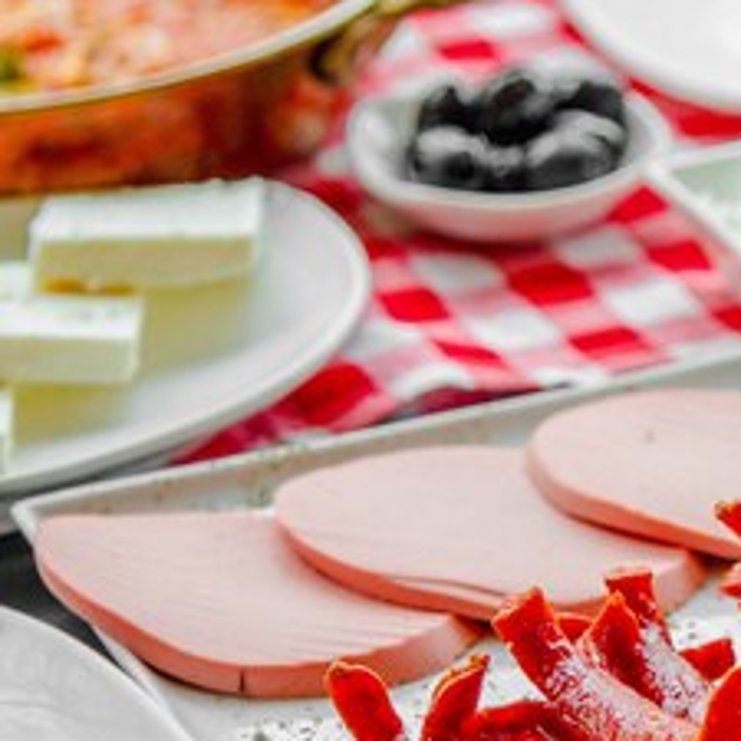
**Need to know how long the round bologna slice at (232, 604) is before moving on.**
roughly 0.098 metres

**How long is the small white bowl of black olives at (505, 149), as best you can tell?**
roughly 0.085 metres

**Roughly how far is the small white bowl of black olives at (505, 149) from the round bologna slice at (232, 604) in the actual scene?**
roughly 0.230 metres

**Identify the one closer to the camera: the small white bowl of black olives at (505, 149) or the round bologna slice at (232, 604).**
the round bologna slice

